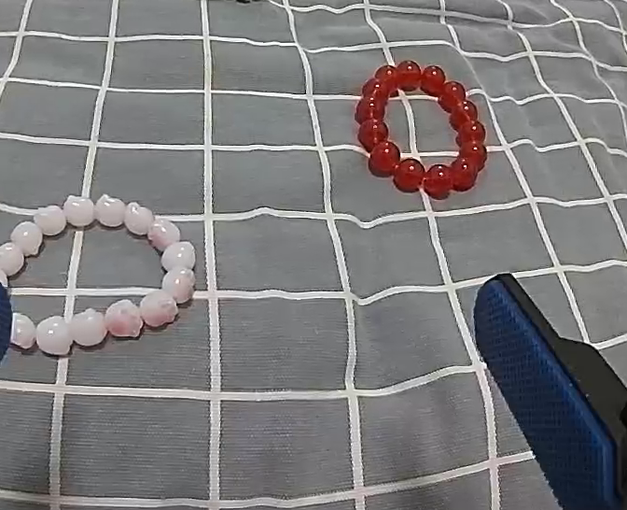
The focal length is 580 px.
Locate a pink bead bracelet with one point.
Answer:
(94,275)

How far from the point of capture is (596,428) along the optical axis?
0.075 m

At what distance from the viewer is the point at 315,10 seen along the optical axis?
30.5cm

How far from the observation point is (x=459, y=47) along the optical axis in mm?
310

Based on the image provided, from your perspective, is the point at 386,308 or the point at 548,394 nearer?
the point at 548,394

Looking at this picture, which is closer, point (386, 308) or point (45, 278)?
point (45, 278)

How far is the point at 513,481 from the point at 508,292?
10.9 centimetres

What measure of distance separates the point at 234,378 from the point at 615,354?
148 millimetres

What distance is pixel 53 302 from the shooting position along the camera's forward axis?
18.5 cm

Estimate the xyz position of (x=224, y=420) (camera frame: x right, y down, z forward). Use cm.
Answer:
(-2.7, 5.4, 17.9)

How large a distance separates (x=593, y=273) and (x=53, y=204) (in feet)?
0.743

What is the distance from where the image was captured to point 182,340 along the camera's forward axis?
18.8 cm

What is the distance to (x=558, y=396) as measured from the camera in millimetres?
85

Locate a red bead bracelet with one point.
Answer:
[421, 125]

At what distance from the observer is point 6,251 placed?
0.185m

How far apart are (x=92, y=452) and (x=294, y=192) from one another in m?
0.128

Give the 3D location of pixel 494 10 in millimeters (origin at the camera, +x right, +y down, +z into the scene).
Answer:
(120, -150, 333)

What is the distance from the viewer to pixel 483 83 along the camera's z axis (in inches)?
11.64

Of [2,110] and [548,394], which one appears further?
[2,110]
